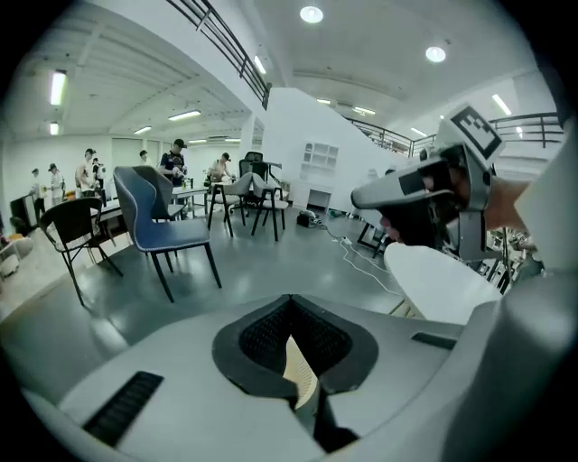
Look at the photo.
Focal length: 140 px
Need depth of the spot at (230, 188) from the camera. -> The z-distance from the camera to the spot at (230, 188) is 1.57 m.
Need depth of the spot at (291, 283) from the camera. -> The z-distance from the camera to the spot at (291, 283) is 1.17 m.
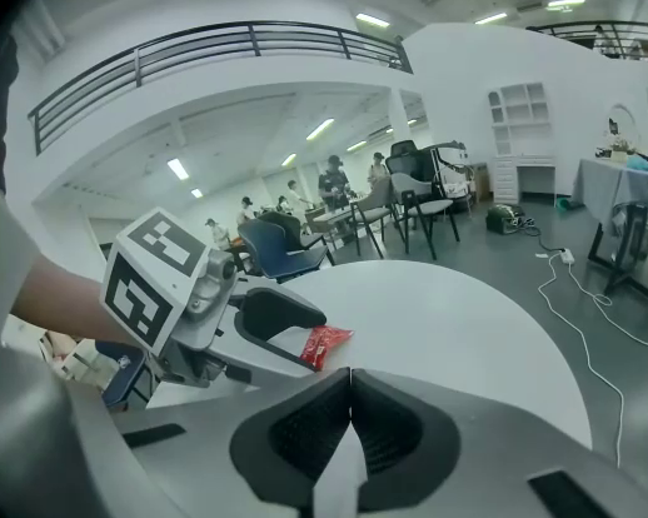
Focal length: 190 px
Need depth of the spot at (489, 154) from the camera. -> The z-distance from the camera to the spot at (489, 154) is 2.58 m.
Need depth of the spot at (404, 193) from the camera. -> The z-distance from the camera to the spot at (404, 193) is 1.62 m.
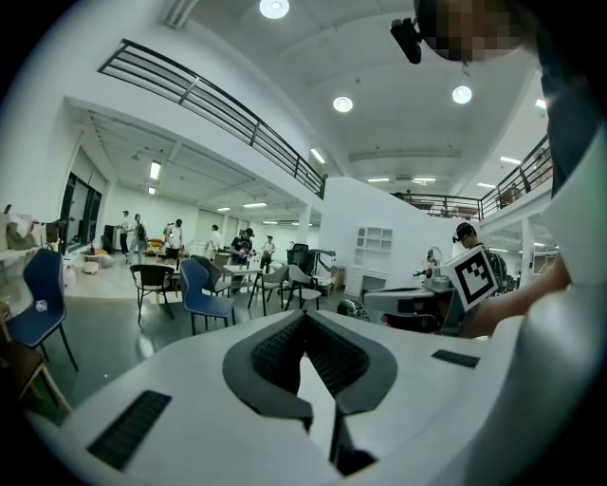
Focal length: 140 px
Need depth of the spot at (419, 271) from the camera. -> The z-distance from the camera to the spot at (419, 271) is 3.32 m.
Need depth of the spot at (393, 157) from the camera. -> The z-distance from the camera to the spot at (393, 157) is 6.29 m.
